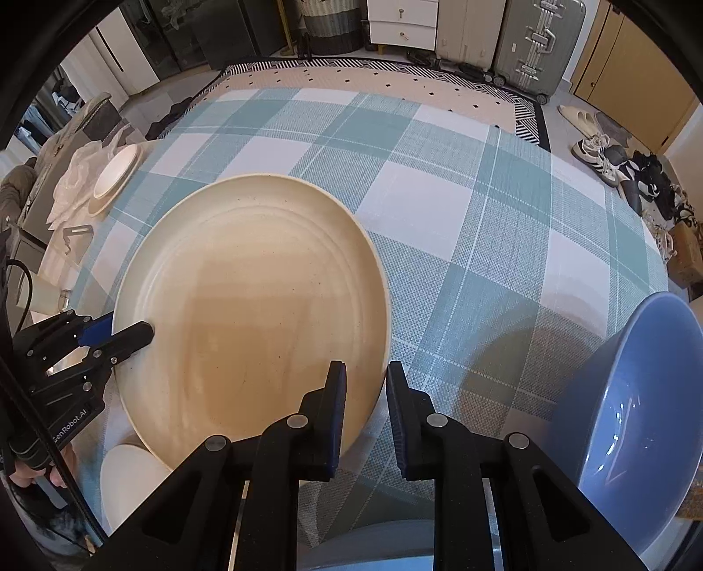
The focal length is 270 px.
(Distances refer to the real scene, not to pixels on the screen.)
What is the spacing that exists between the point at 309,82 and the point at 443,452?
1554 millimetres

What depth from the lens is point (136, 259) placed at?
0.149 metres

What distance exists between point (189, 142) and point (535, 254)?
406mm

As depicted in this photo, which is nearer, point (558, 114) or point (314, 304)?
point (314, 304)

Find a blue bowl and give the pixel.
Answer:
(637,422)

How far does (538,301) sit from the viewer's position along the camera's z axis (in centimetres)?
18.5

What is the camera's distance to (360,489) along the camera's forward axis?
0.161 meters

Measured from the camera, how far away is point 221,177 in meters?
0.223

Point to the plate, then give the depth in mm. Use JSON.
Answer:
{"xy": [251, 308], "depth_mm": 171}

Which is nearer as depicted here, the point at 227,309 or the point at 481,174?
the point at 227,309

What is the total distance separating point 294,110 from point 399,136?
128 mm

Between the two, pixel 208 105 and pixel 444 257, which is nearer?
pixel 444 257

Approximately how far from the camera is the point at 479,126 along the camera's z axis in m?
0.225

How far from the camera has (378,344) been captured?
0.462 ft

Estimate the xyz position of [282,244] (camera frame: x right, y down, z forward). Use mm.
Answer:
(-55, -40, 170)

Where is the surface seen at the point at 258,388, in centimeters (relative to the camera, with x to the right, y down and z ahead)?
(-6.8, 5.4, 15.7)

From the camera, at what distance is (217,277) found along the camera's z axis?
6.86 inches

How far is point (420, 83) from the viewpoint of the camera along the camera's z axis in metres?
0.976

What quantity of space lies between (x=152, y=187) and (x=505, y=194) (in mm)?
392
